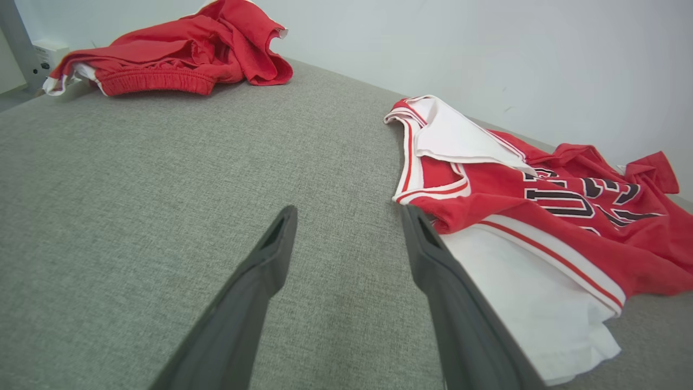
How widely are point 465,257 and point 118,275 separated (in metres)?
0.203

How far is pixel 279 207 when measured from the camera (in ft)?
0.580

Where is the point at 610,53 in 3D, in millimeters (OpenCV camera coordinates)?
(506, -257, 472)

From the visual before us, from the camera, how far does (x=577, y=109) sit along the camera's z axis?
0.541 meters

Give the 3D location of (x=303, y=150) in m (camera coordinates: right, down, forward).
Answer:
(-0.034, -0.031, 0.221)

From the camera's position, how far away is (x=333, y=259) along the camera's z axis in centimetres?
16.2

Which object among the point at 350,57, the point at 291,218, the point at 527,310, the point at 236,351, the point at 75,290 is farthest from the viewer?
the point at 350,57

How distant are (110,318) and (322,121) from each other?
0.210 m

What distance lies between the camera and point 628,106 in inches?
20.46

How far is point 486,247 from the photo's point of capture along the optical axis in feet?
0.602

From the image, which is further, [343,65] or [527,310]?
[343,65]

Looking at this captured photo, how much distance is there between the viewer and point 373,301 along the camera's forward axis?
151 mm

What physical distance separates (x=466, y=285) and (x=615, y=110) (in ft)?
2.408

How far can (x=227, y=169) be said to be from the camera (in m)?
0.189

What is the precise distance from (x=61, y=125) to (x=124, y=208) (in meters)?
0.109

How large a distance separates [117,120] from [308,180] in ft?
0.527

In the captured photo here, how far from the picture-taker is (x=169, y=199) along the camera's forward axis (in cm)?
16.5

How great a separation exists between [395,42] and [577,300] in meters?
0.513

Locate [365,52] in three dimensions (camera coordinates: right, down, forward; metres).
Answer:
(0.042, -0.279, 0.541)

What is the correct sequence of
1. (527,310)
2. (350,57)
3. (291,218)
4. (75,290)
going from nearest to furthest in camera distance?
(291,218), (75,290), (527,310), (350,57)

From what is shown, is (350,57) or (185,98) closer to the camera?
(185,98)

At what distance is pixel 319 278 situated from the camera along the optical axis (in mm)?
153

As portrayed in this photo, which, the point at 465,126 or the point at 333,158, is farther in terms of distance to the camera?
the point at 465,126
